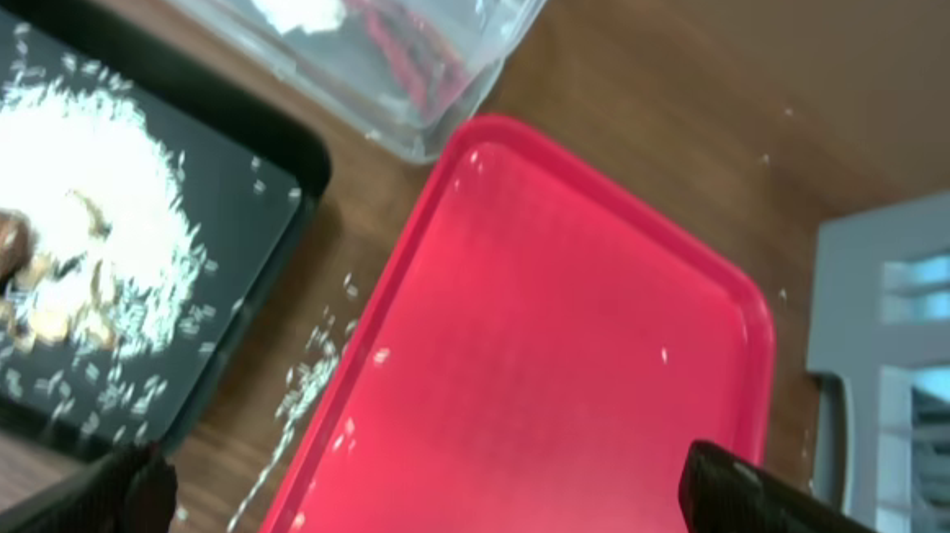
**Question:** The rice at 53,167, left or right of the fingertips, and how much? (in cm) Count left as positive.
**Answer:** +18.8

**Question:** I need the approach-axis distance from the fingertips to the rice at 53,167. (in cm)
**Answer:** 19.1

